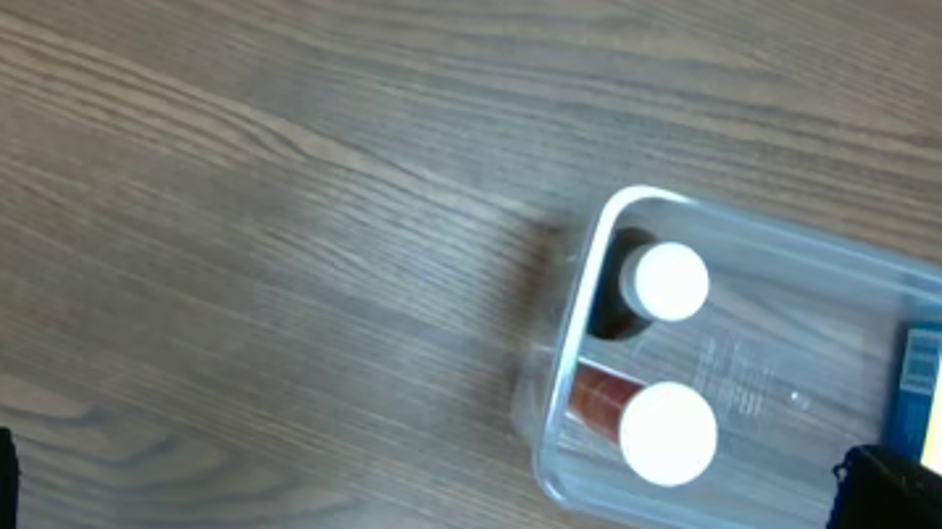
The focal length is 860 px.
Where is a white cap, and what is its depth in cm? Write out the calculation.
Pixel: (667, 430)
Edge pixels: (668, 382), (668, 485)
Size in pixels = 485 − 382 = 103 px
Physical size ≈ 3.5 cm
Depth = focal length × physical size ÷ size in pixels = 860 × 3.5 ÷ 103 = 29.2 cm
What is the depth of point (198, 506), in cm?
40.2
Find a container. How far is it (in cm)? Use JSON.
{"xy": [782, 351], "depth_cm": 44.7}
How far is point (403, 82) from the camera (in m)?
0.439
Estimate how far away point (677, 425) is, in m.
0.293
